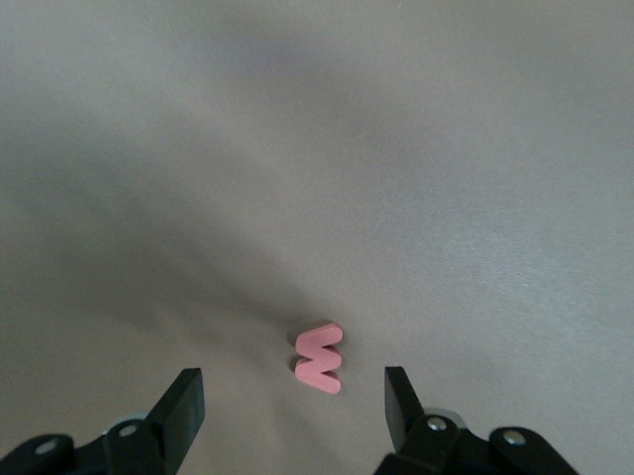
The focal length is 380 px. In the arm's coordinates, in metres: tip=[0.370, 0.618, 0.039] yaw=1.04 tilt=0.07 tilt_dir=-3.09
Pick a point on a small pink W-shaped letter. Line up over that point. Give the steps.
Small pink W-shaped letter: at (313, 370)
Where the gripper would land: (300, 348)
Offset right in the image ≈ 0.007 m
Offset up in the image ≈ -0.011 m
Image right, in the arm's axes = (cos(yaw), sin(yaw)) = (cos(1.04), sin(1.04)) = (0.506, 0.862)
Image up, in the arm's axes = (-sin(yaw), cos(yaw)) = (-0.862, 0.506)
Move = offset right * image right + offset up * image up = 0.007 * (0.506, 0.862) + (-0.011) * (-0.862, 0.506) = (0.013, 0.000) m
Target = tip + move = (0.370, 0.618) + (0.013, 0.000) = (0.383, 0.618) m
Distance to move = sqrt(0.013^2 + 0.000^2) = 0.013 m
Already lined up (within 0.02 m)? 0.013 < 0.02, so yes
